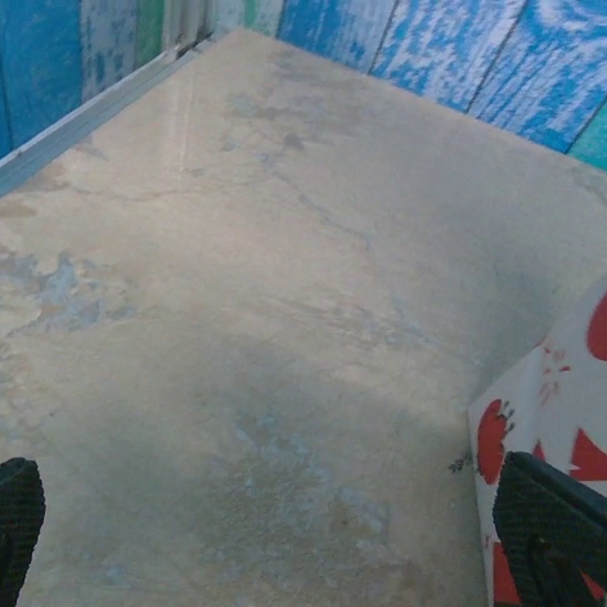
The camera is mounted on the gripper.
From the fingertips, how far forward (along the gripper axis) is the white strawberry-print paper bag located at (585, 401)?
About 43 millimeters.
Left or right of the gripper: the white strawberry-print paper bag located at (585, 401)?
Right.
